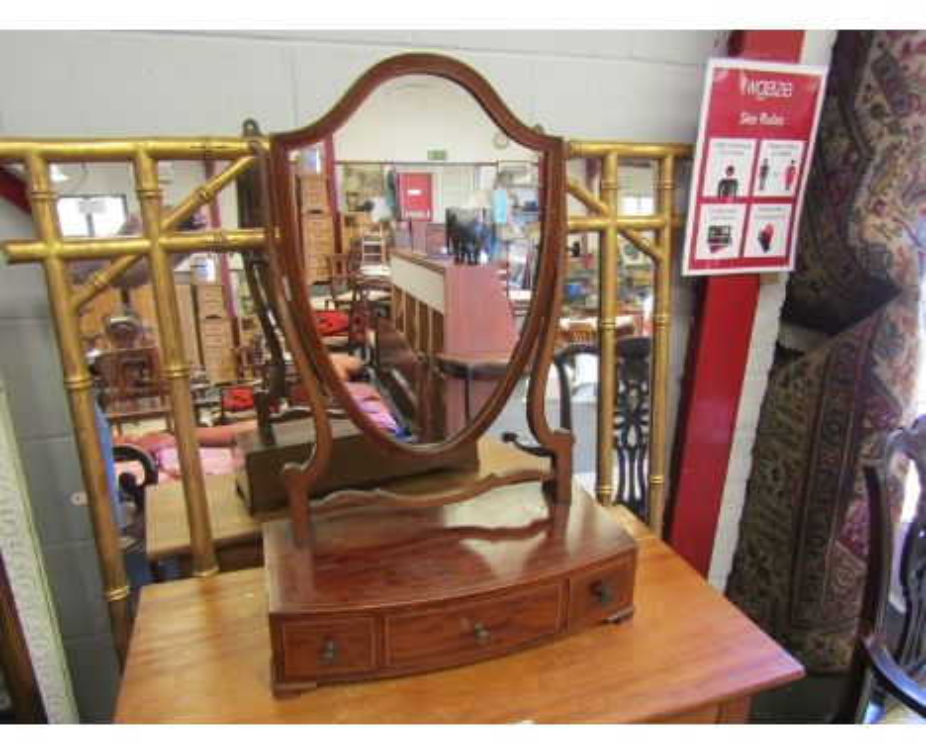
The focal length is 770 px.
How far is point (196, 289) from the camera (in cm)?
97.7
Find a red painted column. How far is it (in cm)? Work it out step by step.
Position in the image: (717, 369)
Edges: (689, 563), (768, 32)
Apparent size = sqrt((768 - 689)**2 + (563 - 32)**2) = 537 px
Real size ~ 89.8 cm
Distance from the camera = focal length * real size / apparent size = 770 * 89.8 / 537 = 128.8 cm
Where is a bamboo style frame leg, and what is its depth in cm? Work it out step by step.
Position in the image: (82, 402)
Edges: (34, 157), (121, 663)
Apparent size = sqrt((121 - 34)**2 + (663 - 157)**2) = 513 px
Real size ~ 62.0 cm
Distance from the camera = focal length * real size / apparent size = 770 * 62.0 / 513 = 93.1 cm
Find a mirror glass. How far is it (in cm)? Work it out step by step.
Position in the image: (420, 254)
Edges: (416, 76), (424, 440)
Apparent size = sqrt((424 - 416)**2 + (440 - 76)**2) = 364 px
Real size ~ 44.8 cm
Distance from the camera = focal length * real size / apparent size = 770 * 44.8 / 364 = 94.8 cm
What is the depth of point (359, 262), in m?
0.92
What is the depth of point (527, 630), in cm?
88.4
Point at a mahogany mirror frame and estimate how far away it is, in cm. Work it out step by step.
Position in the image: (313, 339)
Edges: (396, 58), (452, 497)
Apparent size = sqrt((452 - 396)**2 + (497 - 58)**2) = 443 px
Real size ~ 51.8 cm
Distance from the camera = focal length * real size / apparent size = 770 * 51.8 / 443 = 90.0 cm
